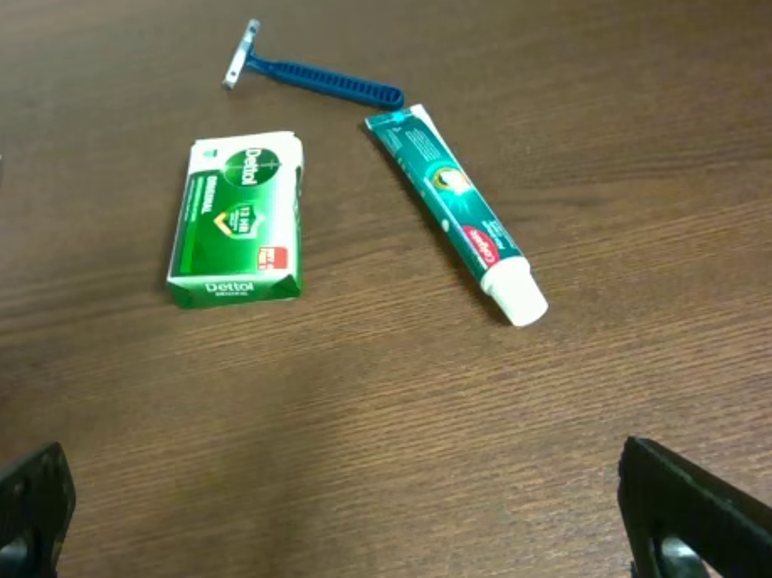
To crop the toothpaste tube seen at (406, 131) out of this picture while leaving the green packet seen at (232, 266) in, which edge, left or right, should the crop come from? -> right
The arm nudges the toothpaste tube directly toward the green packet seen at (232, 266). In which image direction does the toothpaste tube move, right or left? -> left
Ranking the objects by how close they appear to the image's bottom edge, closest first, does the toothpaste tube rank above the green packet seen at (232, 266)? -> no
